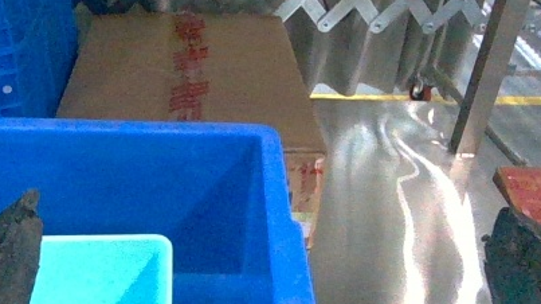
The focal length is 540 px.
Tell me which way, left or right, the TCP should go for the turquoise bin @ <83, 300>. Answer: Left.
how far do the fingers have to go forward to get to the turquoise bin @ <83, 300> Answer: 23.2 centimetres.
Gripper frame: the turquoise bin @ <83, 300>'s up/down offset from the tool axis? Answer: 31.2 centimetres down.
